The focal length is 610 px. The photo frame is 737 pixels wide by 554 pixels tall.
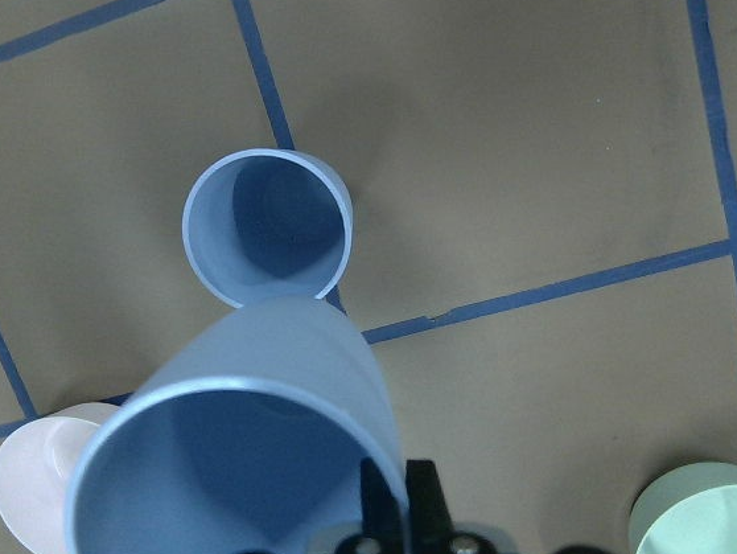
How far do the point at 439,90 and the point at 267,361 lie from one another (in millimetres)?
258

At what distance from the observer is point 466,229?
0.376 meters

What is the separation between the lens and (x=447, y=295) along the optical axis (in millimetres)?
388

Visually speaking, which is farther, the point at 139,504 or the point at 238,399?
the point at 238,399

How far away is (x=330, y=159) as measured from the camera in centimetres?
37.1

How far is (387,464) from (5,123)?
1.193ft

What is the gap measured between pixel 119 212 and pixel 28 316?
0.339ft

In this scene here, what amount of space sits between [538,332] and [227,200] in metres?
0.207

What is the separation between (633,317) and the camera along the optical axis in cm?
38.2

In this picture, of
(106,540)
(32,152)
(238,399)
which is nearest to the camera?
(106,540)

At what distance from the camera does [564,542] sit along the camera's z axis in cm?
42.7

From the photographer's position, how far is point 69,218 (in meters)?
0.394

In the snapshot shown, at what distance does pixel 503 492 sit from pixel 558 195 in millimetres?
204

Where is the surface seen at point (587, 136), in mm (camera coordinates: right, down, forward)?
(126, -81, 356)

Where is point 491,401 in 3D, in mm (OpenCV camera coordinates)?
(81, 81, 404)

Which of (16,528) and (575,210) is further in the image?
(16,528)

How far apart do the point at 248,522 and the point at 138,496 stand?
38 mm

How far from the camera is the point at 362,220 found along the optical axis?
379 millimetres

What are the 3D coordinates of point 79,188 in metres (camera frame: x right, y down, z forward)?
(-0.184, -0.057, 0.388)

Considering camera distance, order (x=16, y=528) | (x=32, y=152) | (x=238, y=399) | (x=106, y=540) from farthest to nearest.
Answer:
(x=16, y=528)
(x=32, y=152)
(x=238, y=399)
(x=106, y=540)

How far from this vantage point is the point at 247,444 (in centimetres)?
21.4

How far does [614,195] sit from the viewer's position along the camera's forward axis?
364 mm
